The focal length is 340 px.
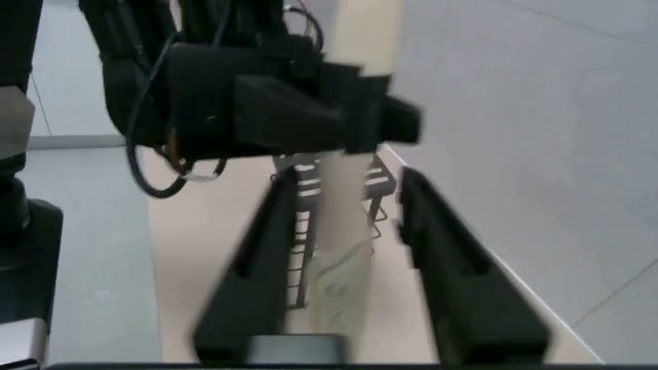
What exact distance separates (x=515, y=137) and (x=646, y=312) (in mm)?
308

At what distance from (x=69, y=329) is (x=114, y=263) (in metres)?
0.260

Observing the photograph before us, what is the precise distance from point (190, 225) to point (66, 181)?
4.913 feet

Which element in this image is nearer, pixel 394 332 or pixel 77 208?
pixel 394 332

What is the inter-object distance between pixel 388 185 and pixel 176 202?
1.217 feet

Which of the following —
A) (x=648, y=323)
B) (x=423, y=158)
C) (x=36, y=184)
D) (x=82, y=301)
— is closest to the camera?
(x=648, y=323)

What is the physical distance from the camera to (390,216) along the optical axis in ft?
2.048

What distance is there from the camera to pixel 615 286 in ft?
1.542

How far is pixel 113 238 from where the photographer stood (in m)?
1.395

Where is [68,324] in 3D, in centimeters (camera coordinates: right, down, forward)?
(-86.4, 46.7, 113.4)

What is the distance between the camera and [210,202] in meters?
0.572

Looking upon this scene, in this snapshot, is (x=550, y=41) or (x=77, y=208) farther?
(x=77, y=208)

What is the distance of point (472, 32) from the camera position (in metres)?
0.653

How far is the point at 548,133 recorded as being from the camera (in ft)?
1.759

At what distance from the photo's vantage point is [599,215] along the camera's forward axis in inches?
18.95

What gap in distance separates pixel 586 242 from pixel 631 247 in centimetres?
5.5

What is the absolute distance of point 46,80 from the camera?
1.393m

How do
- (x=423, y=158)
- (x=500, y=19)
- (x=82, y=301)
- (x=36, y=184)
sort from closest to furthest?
(x=500, y=19) → (x=423, y=158) → (x=82, y=301) → (x=36, y=184)

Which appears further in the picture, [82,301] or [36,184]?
[36,184]

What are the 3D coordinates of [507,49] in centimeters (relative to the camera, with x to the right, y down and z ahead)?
(32.2, -24.0, 58.8)

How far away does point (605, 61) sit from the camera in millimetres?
455

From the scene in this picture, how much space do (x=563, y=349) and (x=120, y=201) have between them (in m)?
1.674

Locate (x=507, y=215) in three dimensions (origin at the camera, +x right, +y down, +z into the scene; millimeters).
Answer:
(340, 55, 622)
